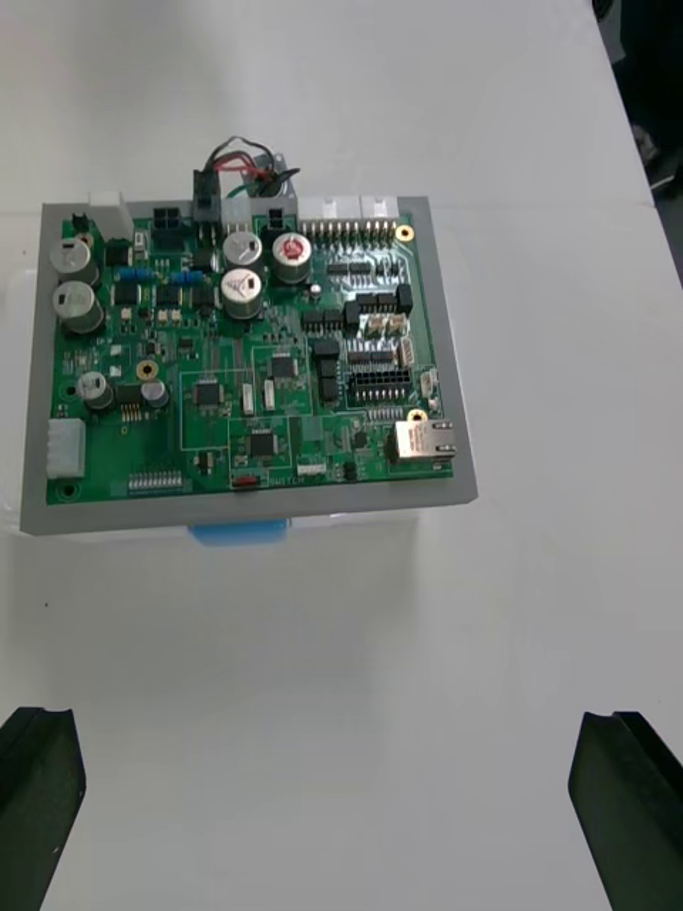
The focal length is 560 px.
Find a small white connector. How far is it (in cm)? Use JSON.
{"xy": [64, 441], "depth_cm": 23.3}
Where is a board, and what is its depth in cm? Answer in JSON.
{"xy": [198, 437], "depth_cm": 24.4}
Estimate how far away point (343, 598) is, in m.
0.373
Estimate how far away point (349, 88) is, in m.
0.499
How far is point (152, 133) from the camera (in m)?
0.467
